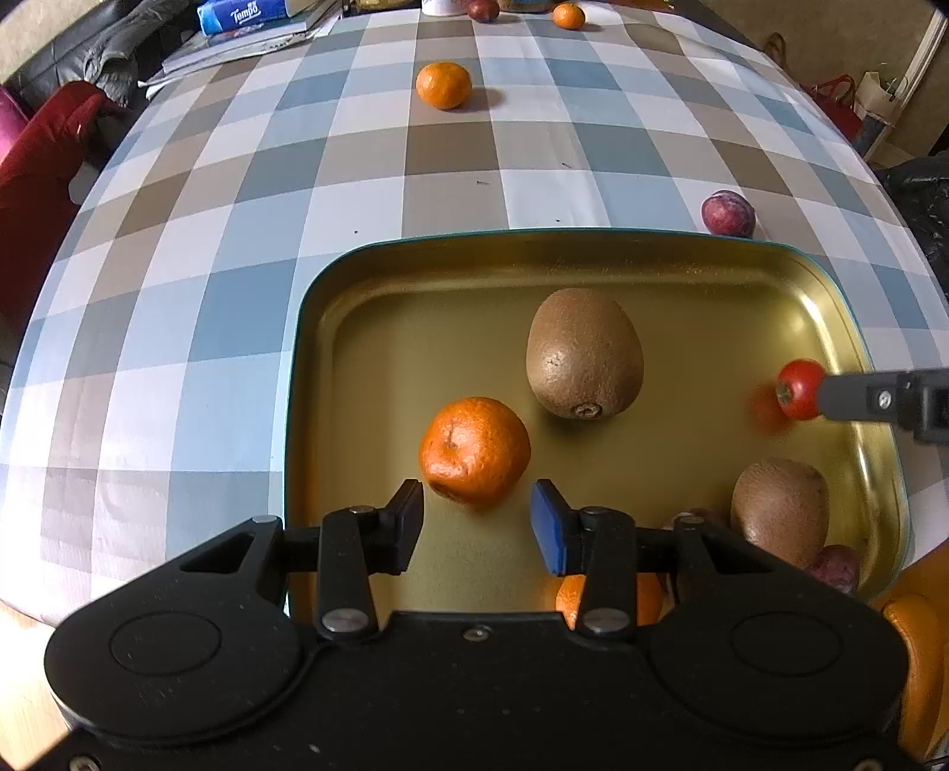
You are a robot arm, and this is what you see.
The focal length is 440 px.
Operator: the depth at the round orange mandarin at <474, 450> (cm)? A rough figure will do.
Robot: About 16 cm.
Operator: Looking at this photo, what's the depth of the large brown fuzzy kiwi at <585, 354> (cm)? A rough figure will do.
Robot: About 17 cm.
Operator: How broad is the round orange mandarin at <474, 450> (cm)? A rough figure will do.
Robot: About 4 cm.
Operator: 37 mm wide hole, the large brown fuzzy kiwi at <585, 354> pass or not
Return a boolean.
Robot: False
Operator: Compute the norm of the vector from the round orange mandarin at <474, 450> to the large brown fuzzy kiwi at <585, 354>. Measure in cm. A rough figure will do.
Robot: About 6 cm.
